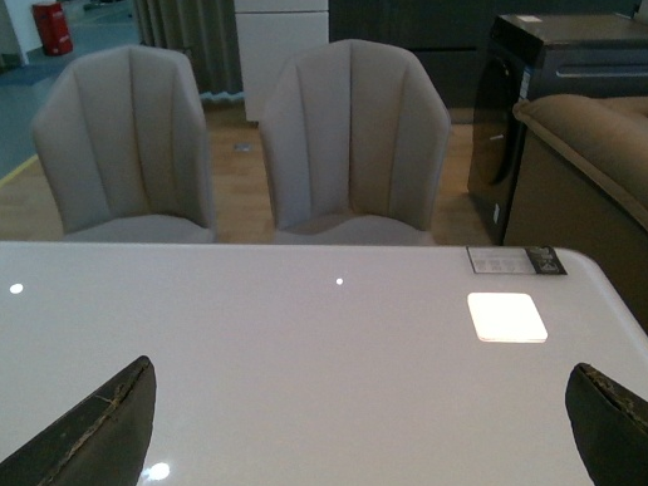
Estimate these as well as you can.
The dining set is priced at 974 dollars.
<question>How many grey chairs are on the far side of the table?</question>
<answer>There are two grey chairs.</answer>
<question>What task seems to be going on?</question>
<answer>None clear; the gripper is over a table</answer>
<question>How far is the brown sofa near (x=621, y=185) from me, looking through this camera?</question>
<answer>1.272 m</answer>
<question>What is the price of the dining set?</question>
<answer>974 dollars</answer>
<question>For this image, determine the depth of pixel (x=261, y=479).</question>
<answer>0.465 m</answer>
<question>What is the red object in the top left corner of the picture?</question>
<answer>A red bin-like container</answer>
<question>What's the length of the vector from pixel (x=199, y=113) to the brown sofa near (x=621, y=185)?</question>
<answer>1.091 m</answer>
<question>Pixel (x=309, y=78) — depth?</question>
<answer>1.267 m</answer>
